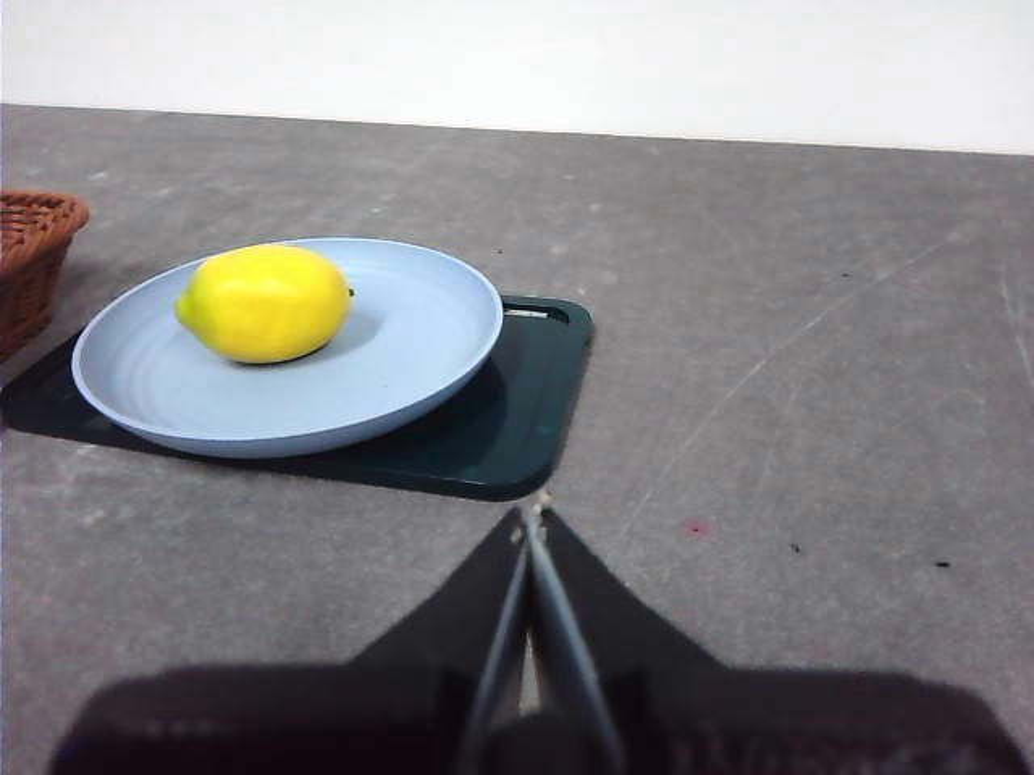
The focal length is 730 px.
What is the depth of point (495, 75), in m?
0.708
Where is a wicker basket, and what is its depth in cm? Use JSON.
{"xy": [41, 222], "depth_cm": 37.6}
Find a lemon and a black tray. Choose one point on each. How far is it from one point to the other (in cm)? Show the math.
Lemon: at (260, 302), depth: about 33.3 cm
Black tray: at (490, 444), depth: about 31.8 cm
Difference in the image plane: about 12.3 cm
Depth difference = 33.3 - 31.8 = 1.5 cm
Straight-line distance = sqrt(difference in the image plane^2 + depth difference^2) = sqrt(12.3^2 + 1.5^2) = 12.4 cm
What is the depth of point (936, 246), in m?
0.496
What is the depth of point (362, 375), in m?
0.356
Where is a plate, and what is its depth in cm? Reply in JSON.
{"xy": [422, 326], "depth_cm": 39.0}
